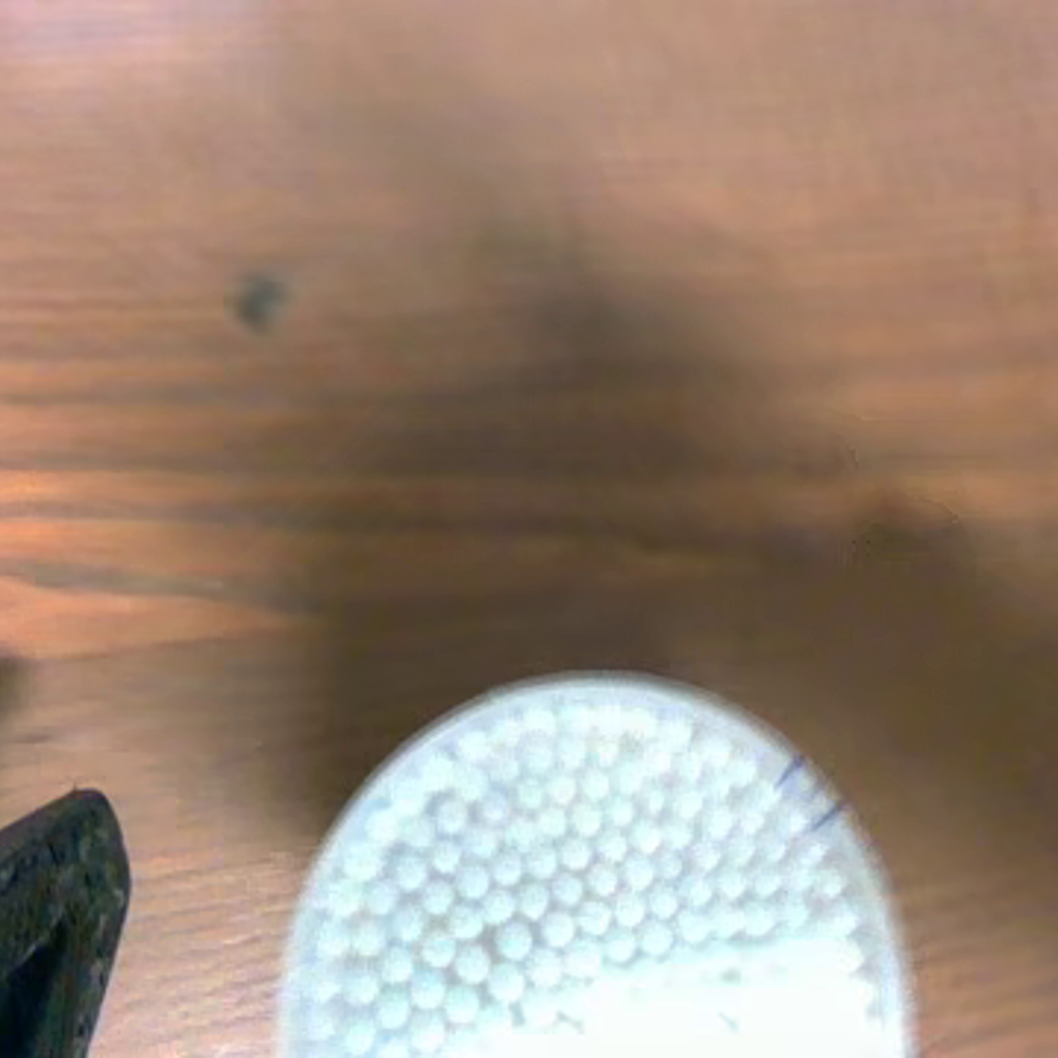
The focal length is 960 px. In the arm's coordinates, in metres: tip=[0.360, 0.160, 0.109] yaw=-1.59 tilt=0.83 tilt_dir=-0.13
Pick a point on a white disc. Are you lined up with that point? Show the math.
White disc: pixel (598, 871)
Where the gripper would land if it went straight down: (559, 887)
Error right in the picture ≈ 0.005 m
Error up in the picture ≈ 0.002 m
Picture right, in the arm's axes = (cos(yaw), sin(yaw)) = (cos(-1.59), sin(-1.59)) = (-0.019, -1.000)
Picture up, in the arm's axes = (-sin(yaw), cos(yaw)) = (1.000, -0.019)
Move = error right × picture right + error up × picture up = 0.005 × (-0.019, -1.000) + 0.002 × (1.000, -0.019) = (0.002, -0.005) m
Goal = tip + move = (0.360, 0.160) + (0.002, -0.005) = (0.362, 0.155) m
Length of the move = √(0.002² + (-0.005)²) = 0.005 m
Lined up (within 0.02 m)? 0.005 < 0.02, so yes
